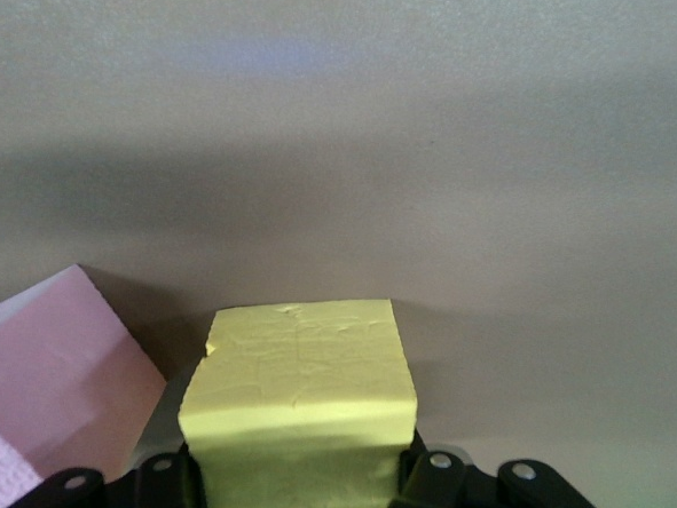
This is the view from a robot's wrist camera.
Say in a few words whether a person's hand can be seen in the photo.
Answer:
No, no hand is visible.
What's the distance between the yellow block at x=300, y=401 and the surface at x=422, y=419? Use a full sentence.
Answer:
A string stretched from the yellow block at x=300, y=401 to the surface at x=422, y=419 would measure 9.4 centimetres.
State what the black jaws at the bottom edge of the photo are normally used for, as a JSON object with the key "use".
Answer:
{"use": "gripping and holding objects"}
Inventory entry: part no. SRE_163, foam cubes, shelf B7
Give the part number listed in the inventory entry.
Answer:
Part no. SRE_163
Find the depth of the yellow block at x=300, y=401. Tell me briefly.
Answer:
The depth of the yellow block at x=300, y=401 is 10.9 centimetres.
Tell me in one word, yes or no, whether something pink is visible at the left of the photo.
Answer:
Yes
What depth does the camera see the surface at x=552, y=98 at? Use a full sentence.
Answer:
From the viewpoint of this photo, the surface at x=552, y=98 is 13.7 centimetres away.
